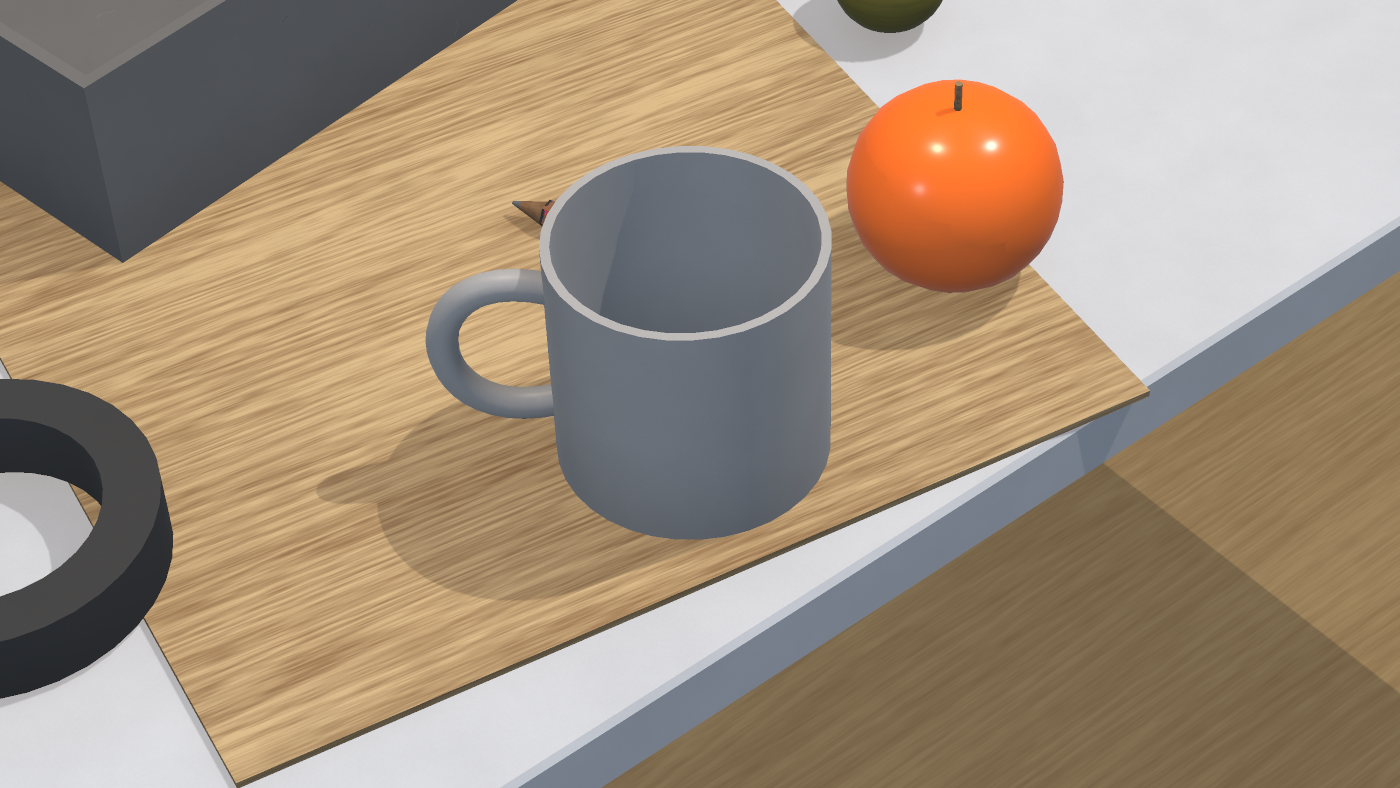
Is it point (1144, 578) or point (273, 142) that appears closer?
point (273, 142)

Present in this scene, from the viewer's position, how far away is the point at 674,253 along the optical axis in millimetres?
923

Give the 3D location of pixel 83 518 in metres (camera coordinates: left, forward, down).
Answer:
(0.191, 0.911, 0.039)

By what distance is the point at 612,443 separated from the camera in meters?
0.874

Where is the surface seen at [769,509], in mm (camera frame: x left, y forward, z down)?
(-21, 894, 35)

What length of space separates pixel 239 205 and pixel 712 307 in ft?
0.595

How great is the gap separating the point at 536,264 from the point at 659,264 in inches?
2.88

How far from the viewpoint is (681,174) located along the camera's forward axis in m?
0.900

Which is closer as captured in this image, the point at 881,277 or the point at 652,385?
the point at 652,385

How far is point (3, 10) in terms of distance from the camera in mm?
1089

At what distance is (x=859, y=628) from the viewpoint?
187.8 centimetres

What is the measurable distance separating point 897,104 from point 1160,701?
95.4 cm

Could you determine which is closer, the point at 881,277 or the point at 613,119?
the point at 881,277

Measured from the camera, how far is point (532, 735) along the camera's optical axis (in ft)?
2.771

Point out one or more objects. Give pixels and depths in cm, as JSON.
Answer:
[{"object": "mug", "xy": [672, 396], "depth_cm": 85.1}]

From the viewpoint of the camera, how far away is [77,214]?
995 mm

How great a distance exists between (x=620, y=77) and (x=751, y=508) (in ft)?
0.743

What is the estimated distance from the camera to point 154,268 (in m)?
0.989
